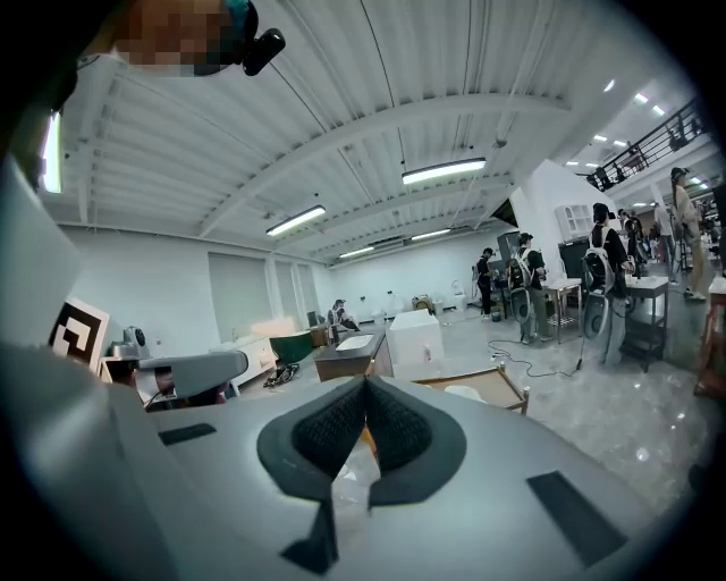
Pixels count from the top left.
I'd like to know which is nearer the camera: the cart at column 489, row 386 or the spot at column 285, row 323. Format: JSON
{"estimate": "cart at column 489, row 386"}
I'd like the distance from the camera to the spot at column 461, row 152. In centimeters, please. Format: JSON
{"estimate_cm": 192.1}
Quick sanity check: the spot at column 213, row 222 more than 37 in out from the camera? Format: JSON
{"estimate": true}
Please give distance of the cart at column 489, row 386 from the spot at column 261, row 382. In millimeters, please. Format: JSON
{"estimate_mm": 3254}
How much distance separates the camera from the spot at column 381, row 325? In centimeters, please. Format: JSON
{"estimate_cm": 581.5}
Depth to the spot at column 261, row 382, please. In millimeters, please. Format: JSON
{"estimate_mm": 2494}
